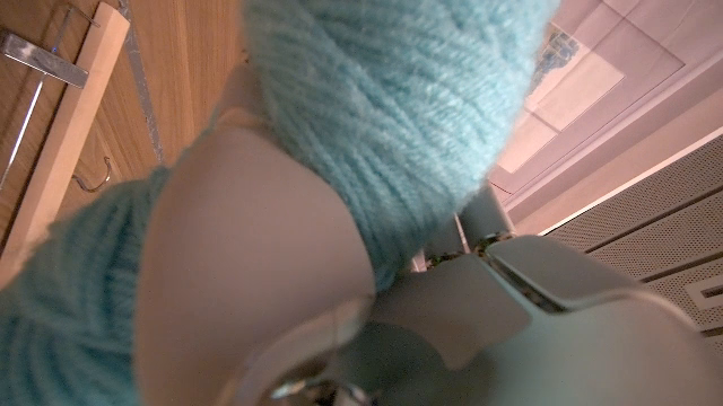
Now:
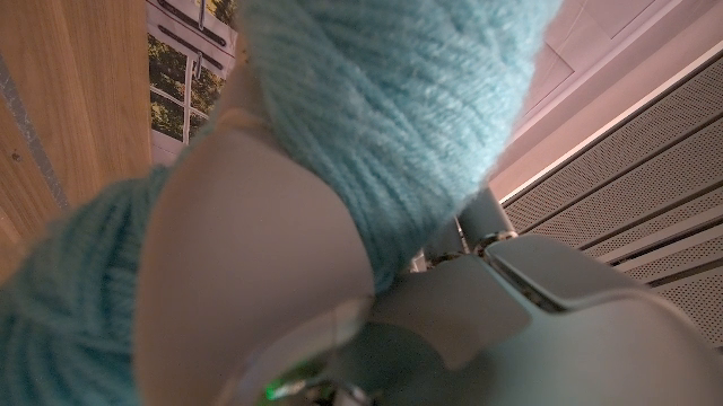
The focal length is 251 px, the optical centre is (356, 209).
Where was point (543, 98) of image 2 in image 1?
[642, 96]
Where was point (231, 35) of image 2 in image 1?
hidden
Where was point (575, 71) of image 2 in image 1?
[688, 62]
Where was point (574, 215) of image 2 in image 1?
[675, 226]
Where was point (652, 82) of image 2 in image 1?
out of view
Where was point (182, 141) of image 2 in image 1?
hidden
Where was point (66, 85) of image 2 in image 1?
[184, 115]
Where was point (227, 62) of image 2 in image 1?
hidden
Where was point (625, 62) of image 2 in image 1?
out of view
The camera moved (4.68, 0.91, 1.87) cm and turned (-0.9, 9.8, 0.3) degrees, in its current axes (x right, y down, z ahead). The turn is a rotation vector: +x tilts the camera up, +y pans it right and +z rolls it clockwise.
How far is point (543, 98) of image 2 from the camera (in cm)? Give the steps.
Match in image 1: (642, 96)
Lens distortion: small, but non-square pixels can throw off triangulation
Depth by eye ≈ 50.1 cm
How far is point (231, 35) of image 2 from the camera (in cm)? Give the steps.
Match in image 1: hidden, so can't triangulate
Depth by eye ≈ 48.1 cm
